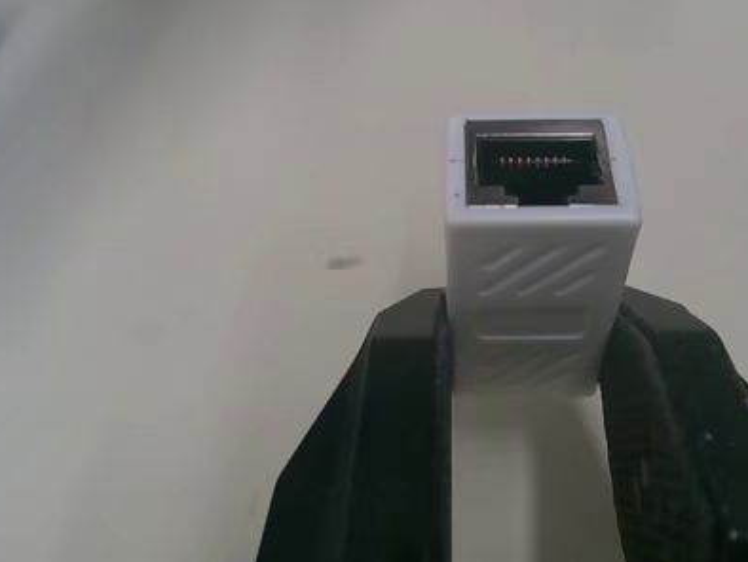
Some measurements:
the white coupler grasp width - 0.020 metres
